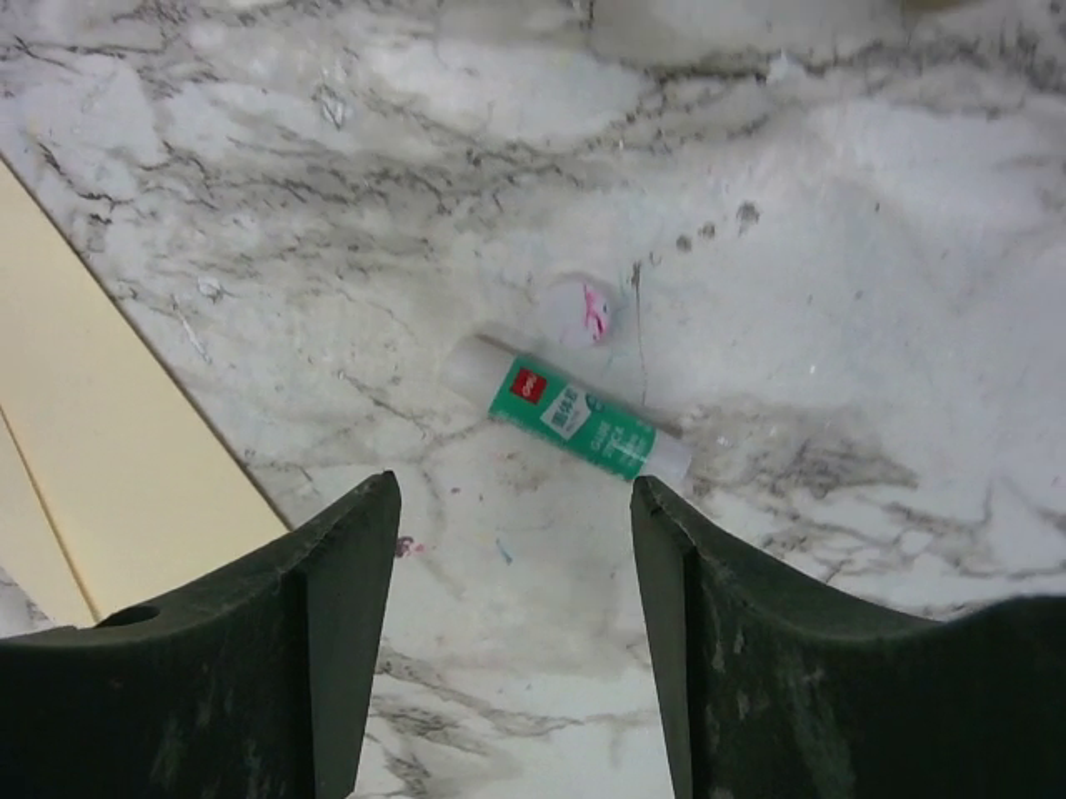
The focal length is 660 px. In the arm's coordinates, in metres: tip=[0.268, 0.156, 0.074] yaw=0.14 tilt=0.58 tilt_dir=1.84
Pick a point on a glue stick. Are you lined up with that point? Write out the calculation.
Glue stick: at (523, 392)
Spot straight below the gripper: (533, 419)
Offset right in the picture ≈ -0.003 m
Offset up in the picture ≈ 0.008 m
Picture right, in the arm's axes = (cos(yaw), sin(yaw)) = (cos(0.14), sin(0.14)) = (0.990, 0.140)
Picture up, in the arm's axes = (-sin(yaw), cos(yaw)) = (-0.140, 0.990)
Move = offset right × picture right + offset up × picture up = -0.003 × (0.990, 0.140) + 0.008 × (-0.140, 0.990) = (-0.004, 0.007) m
Target = tip + move = (0.268, 0.156) + (-0.004, 0.007) = (0.264, 0.163) m
Length of the move = √((-0.004)² + 0.007²) = 0.008 m
Lined up (within 0.02 m)? 0.008 < 0.02, so yes
